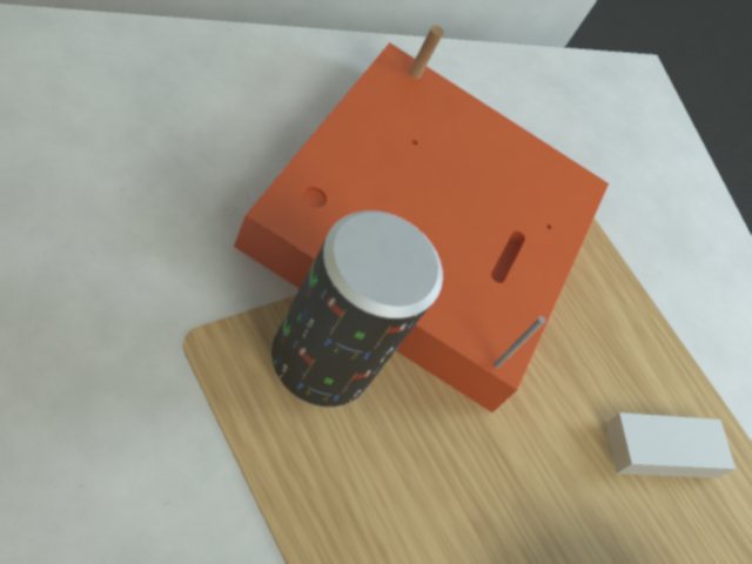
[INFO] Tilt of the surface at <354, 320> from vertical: 0 deg
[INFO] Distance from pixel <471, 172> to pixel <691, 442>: 24.0 centimeters
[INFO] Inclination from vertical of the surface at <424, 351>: 0 deg
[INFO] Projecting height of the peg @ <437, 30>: 4.5 centimeters
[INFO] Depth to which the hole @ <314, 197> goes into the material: 0.3 centimeters
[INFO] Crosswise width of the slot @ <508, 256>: 1.0 centimeters
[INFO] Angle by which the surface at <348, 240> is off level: 0 deg
